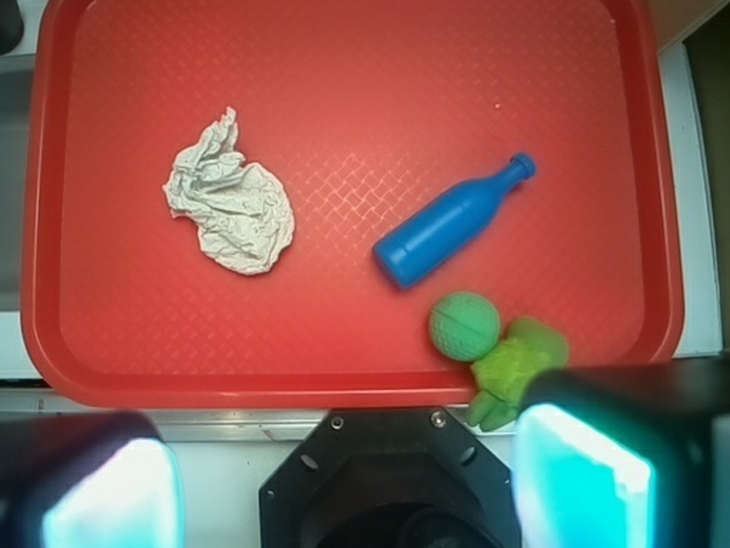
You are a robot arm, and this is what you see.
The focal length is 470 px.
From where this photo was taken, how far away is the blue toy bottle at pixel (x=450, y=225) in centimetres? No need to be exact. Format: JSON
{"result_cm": 28}
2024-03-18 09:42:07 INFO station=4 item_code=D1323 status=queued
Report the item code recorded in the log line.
D1323
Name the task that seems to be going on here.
Picking up objects from a tray
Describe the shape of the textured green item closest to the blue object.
It is round like a ball.
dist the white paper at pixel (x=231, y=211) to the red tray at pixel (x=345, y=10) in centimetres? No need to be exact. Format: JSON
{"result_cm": 15}
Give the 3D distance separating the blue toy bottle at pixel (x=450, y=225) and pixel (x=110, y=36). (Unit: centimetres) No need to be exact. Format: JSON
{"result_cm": 25}
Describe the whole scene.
A red tray with rounded corners holds a crumpled piece of white paper, a blue bottle, a green ball and a soft-looking bright green object that overhangs the front edge. Parts of a gripper, with black sections and glowing pale cyan areas, show along the bottom of the view.
